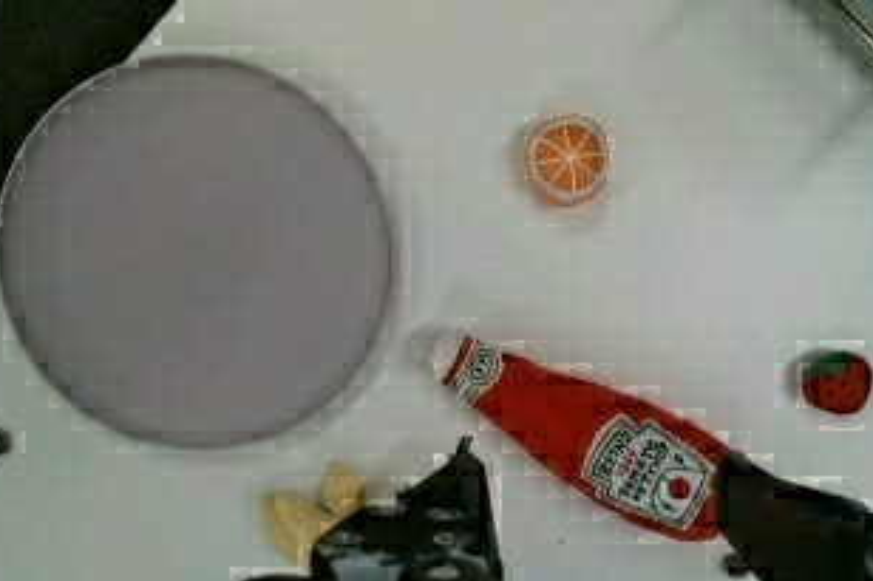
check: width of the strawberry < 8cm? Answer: Yes.
